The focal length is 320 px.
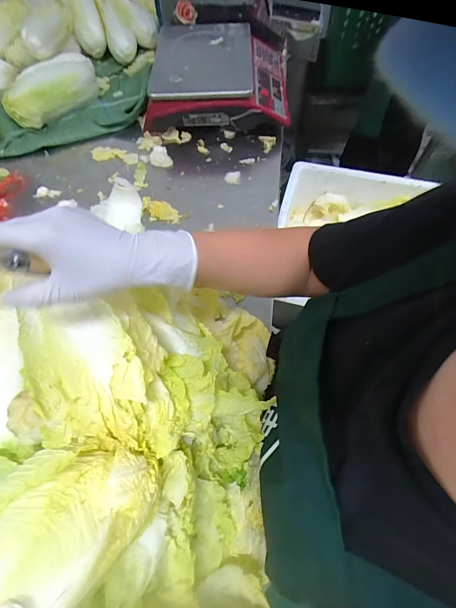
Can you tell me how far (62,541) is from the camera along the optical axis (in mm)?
230

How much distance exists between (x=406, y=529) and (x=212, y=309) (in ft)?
1.175

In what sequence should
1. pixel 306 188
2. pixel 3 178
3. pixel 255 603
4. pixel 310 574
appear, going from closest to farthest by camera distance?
pixel 310 574 → pixel 255 603 → pixel 3 178 → pixel 306 188

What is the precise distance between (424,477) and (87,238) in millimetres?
279

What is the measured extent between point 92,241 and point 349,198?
77.5cm

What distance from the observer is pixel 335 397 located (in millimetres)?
243

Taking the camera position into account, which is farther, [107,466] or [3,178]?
[3,178]

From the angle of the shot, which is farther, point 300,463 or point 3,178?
point 3,178

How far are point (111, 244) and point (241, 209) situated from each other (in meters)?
0.415

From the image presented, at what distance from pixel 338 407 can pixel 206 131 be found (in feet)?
2.382

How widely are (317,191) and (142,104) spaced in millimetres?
479

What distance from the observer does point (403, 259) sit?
24.6 centimetres

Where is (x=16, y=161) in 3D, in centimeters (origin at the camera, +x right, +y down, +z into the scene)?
(-49.1, -33.1, 73.4)

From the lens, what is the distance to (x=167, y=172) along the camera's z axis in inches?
27.07

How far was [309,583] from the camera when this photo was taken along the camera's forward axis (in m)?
0.229

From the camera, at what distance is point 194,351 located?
386 mm

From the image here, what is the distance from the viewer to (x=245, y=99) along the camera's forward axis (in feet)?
2.190

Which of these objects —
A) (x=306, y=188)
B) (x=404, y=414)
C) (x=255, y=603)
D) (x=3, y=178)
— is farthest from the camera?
(x=306, y=188)

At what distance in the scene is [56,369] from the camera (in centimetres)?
31.5

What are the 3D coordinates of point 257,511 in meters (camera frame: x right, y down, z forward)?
(0.035, 0.245, 0.376)

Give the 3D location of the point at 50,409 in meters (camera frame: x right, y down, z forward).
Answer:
(-0.165, 0.098, 0.294)

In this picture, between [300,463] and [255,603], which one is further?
[255,603]

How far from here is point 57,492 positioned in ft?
0.814
